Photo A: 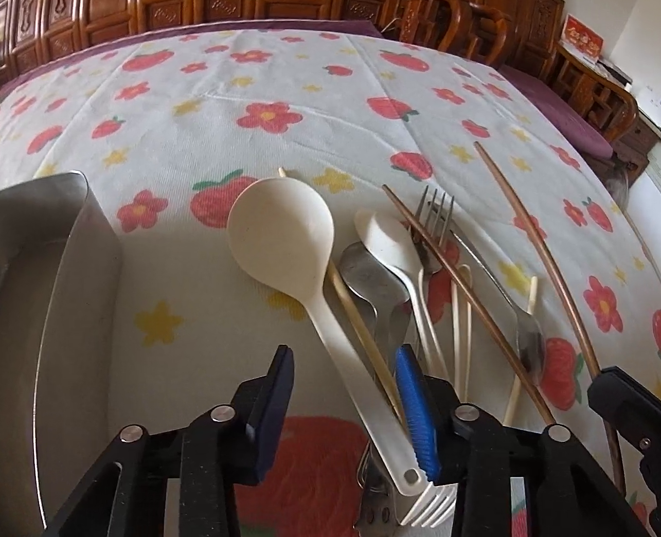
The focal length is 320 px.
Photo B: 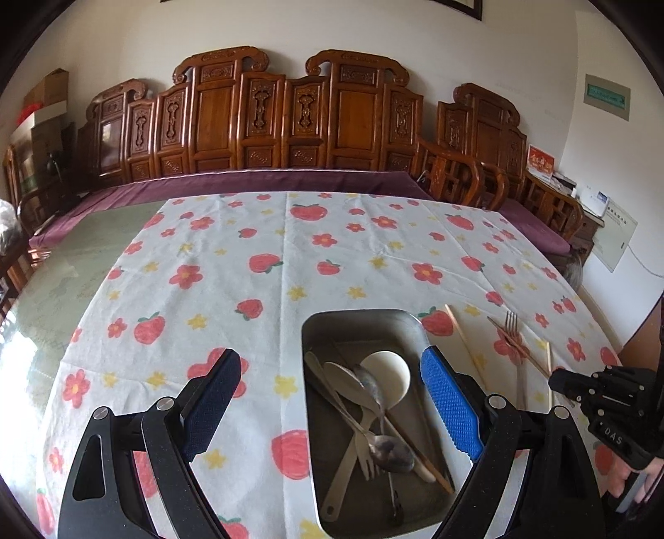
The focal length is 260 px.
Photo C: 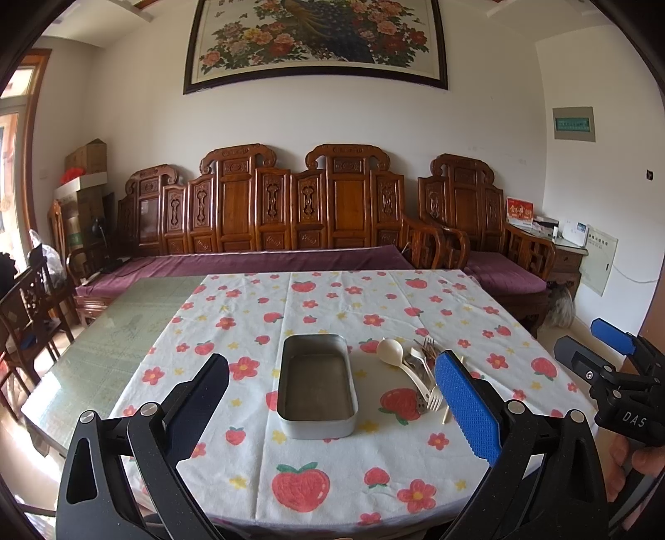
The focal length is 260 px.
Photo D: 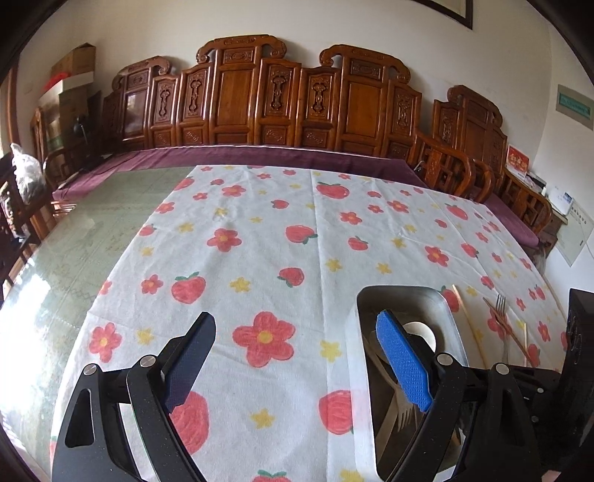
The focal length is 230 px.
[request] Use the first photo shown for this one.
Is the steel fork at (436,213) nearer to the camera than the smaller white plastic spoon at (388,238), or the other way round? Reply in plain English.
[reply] Comparing the smaller white plastic spoon at (388,238) and the steel fork at (436,213), the smaller distance from the camera belongs to the smaller white plastic spoon.
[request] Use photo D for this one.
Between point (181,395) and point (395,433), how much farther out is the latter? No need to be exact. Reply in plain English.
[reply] The distance from the camera to point (395,433) exceeds that to point (181,395) by 9 centimeters.
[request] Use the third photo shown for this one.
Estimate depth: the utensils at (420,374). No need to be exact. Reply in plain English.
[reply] The camera sees the utensils at (420,374) at a depth of 46 centimeters.
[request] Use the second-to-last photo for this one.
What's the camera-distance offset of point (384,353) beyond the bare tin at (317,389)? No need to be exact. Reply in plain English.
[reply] The depth gap between the bare tin at (317,389) and the farther point (384,353) is 8 centimeters.
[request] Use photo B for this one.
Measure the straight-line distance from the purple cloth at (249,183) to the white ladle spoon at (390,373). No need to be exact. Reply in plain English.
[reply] distance from the purple cloth at (249,183) to the white ladle spoon at (390,373) is roughly 94 centimeters
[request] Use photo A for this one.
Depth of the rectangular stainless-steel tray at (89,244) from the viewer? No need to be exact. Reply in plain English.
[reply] The z-distance from the camera to the rectangular stainless-steel tray at (89,244) is 11 centimeters.
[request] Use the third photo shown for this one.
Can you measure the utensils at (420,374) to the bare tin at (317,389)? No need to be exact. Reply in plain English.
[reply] The real-world distance between the utensils at (420,374) and the bare tin at (317,389) is approximately 20 centimeters.
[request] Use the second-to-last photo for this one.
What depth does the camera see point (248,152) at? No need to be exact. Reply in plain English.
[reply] As far as I can tell, point (248,152) is 138 centimeters from the camera.
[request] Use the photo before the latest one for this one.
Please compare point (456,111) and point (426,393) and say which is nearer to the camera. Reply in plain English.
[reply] Measured from the camera, the closer of point (456,111) and point (426,393) is point (426,393).
